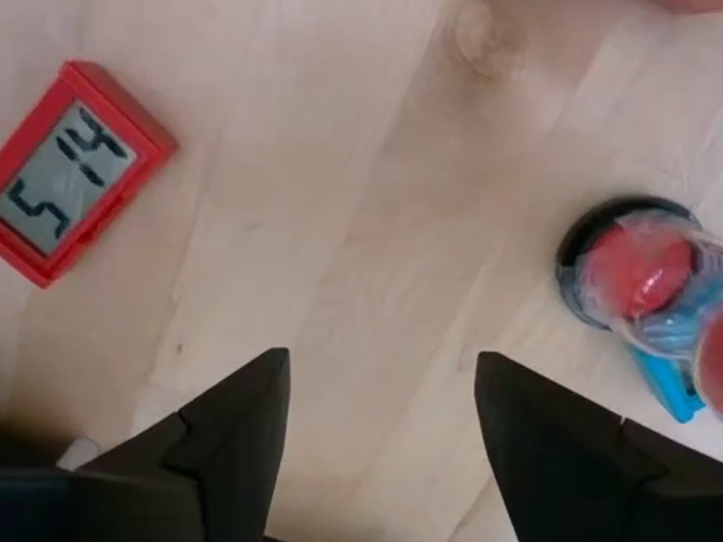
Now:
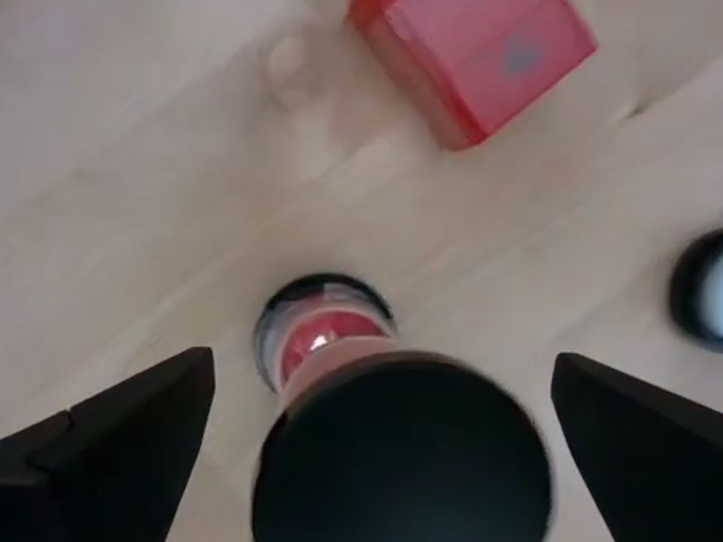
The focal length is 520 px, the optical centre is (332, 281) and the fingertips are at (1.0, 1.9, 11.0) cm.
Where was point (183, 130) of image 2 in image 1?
[411, 154]
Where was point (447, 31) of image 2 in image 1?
out of view
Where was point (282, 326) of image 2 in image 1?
[597, 281]
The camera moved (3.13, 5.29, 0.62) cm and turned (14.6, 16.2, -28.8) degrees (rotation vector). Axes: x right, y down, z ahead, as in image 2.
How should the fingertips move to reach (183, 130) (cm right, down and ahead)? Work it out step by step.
In image 1: (411, 154)
Lens distortion: small
Corrected for the turn = (411, 154) rotated by (-14.6, -16.2, 28.8) degrees = (286, 301)
Shift in y = 301 - 130 = 171 px
Pixels from centre = 301 - 281 = 20 px
Depth = (focal length · move down - pixels from centre · move ahead) / shift = (520 · 5.29 - 20 · 0.62) / 171 = (2750.8 - 12.4) / 171 = 2738.4 / 171 = 16.0 cm
Right of the camera = (x - centre x) · depth / focal length = (183 - 332) · 16.0 / 520 = -4.6 cm
Down from the camera = (y - centre y) · depth / focal length = (130 - 281) · 16.0 / 520 = -4.6 cm
Offset = (right, down, depth) - fingertips = (-4.6, -4.6, 16.0) - (1.0, 1.9, 11.0) = (-5.6, -6.5, 5.0) cm
Between the fingers? no
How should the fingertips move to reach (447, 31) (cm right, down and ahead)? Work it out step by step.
In image 1: out of view, so can't triangulate
Depth ≈ 13.9 cm
Right of the camera = (x - centre x) · depth / focal length = (447 - 332) · 13.9 / 520 = 3.1 cm
Down from the camera = (y - centre y) · depth / focal length = (31 - 281) · 13.9 / 520 = -6.7 cm
Offset = (right, down, depth) - fingertips = (3.1, -6.7, 13.9) - (1.0, 1.9, 11.0) = (2.1, -8.6, 2.9) cm
Between the fingers? no
